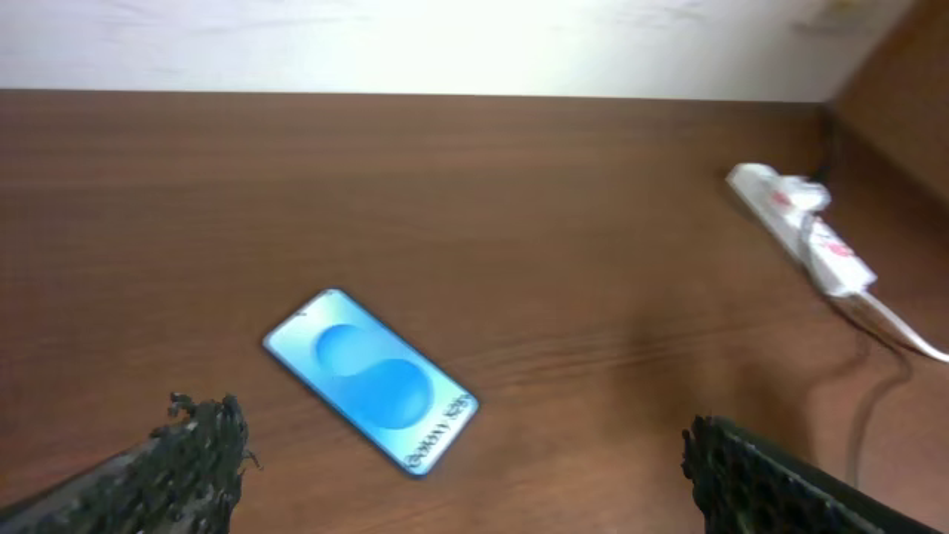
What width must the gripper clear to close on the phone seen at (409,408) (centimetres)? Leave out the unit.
7.3
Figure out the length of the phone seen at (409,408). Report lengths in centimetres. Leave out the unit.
15.9
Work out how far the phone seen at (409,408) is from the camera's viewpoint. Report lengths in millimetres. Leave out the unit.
357
